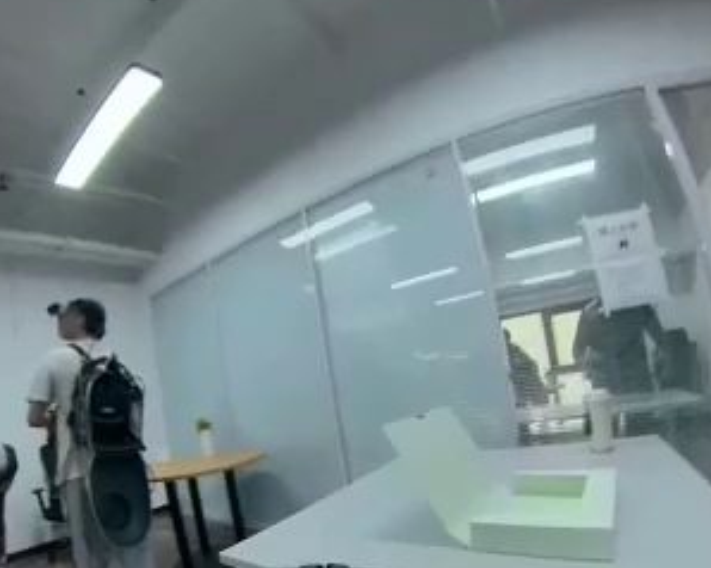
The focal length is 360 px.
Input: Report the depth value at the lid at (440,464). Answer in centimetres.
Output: The lid at (440,464) has a depth from the camera of 66.5 cm.
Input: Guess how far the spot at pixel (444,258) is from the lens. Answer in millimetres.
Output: Relative to the camera, the spot at pixel (444,258) sits at a depth of 2009 mm.
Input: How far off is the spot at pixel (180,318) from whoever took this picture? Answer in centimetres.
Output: Relative to the camera, the spot at pixel (180,318) sits at a depth of 321.4 cm.
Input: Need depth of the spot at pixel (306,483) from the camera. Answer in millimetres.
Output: From the viewpoint of this photo, the spot at pixel (306,483) is 2211 mm away.
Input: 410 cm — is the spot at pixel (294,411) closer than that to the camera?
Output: Yep.
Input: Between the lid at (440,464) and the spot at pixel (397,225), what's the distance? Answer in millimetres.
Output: The straight-line distance between the lid at (440,464) and the spot at pixel (397,225) is 1685 mm.
